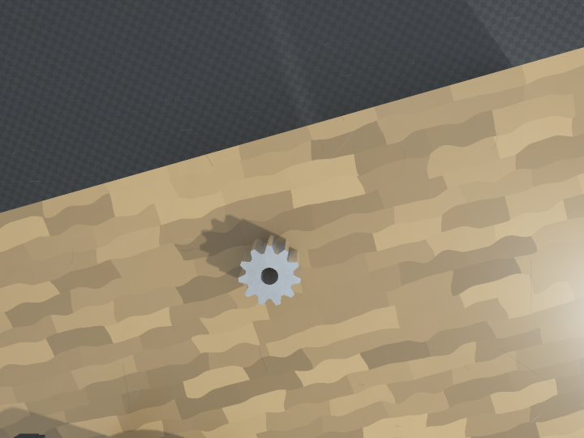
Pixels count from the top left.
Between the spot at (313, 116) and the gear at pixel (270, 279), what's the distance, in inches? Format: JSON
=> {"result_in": 32.5}
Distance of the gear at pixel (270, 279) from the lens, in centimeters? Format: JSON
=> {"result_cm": 21.8}
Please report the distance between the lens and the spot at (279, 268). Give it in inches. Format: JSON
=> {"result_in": 8.2}
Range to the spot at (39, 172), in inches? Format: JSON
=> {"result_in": 41.0}
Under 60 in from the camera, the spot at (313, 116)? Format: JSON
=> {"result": true}
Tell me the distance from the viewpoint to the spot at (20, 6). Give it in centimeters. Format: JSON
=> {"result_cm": 97.7}
